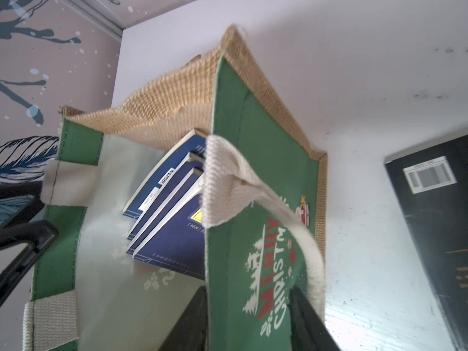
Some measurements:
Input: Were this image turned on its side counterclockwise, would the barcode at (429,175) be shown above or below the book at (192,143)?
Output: above
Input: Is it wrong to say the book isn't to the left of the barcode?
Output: yes
